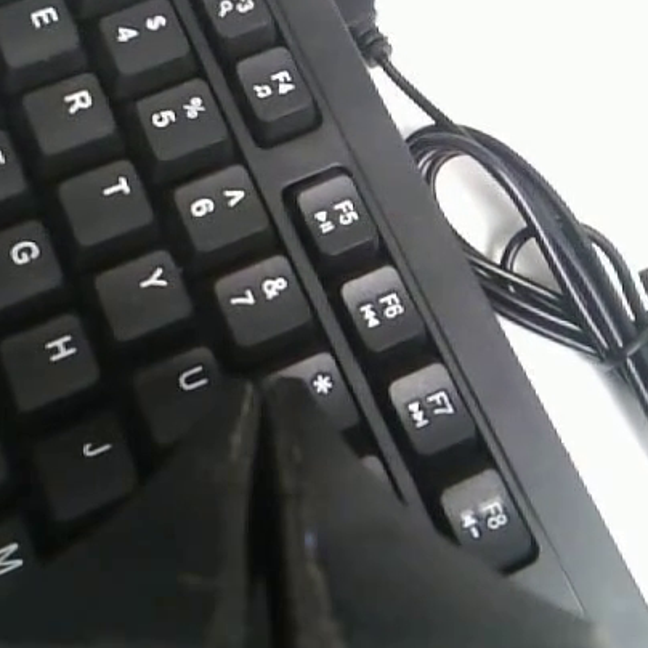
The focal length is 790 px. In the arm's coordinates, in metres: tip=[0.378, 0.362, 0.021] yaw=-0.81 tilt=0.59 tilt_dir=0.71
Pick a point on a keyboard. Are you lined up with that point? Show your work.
Keyboard: at (77, 169)
Going straight down, the gripper lands at: (258, 476)
Error right in the picture: about -0.034 m
Error up in the picture: about 0.054 m
Picture right, in the arm's axes = (cos(yaw), sin(yaw)) = (cos(-0.81), sin(-0.81)) = (0.689, -0.724)
Picture up, in the arm's axes = (-sin(yaw), cos(yaw)) = (0.724, 0.689)
Move = error right * picture right + error up * picture up = -0.034 * (0.689, -0.724) + 0.054 * (0.724, 0.689) = (0.016, 0.062) m
New position = tip + move = (0.378, 0.362) + (0.016, 0.062) = (0.394, 0.424) m
Distance to move = sqrt(0.016^2 + 0.062^2) = 0.064 m
Lined up (within 0.02 m)? 0.064 >= 0.02, so no
